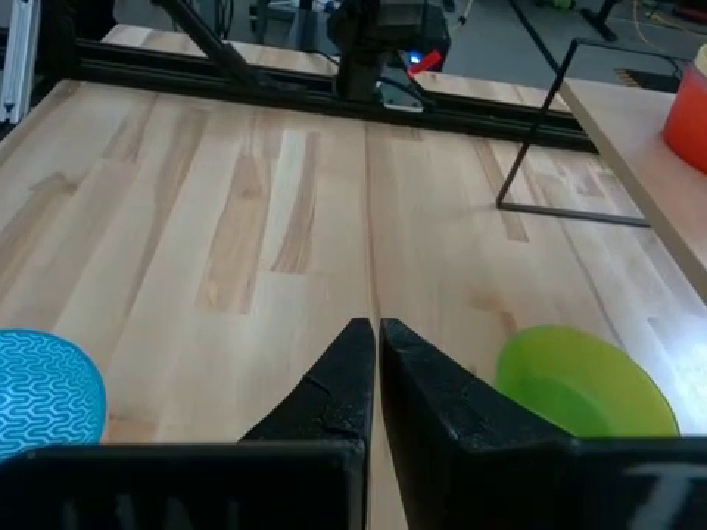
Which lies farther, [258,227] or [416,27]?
[416,27]

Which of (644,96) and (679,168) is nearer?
(679,168)

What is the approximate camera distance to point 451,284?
426 mm

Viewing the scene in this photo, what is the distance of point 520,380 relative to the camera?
35.1 cm

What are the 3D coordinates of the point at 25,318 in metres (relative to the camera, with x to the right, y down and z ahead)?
(-0.230, 0.038, 0.326)

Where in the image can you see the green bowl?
[585, 386]

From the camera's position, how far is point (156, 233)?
408mm

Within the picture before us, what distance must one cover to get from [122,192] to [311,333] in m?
0.231

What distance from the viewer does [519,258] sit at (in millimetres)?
471

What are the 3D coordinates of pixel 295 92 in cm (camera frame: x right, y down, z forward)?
(-7.3, -21.6, 59.7)

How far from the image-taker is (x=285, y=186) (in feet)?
1.604

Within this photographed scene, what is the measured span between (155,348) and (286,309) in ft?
0.325

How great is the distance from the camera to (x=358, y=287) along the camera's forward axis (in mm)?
404

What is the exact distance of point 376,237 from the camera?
1.496 feet

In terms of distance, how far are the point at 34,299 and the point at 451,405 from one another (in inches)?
14.38

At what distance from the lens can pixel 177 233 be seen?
0.413m

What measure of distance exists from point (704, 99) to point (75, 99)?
1.966ft

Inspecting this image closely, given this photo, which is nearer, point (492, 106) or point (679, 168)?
point (679, 168)
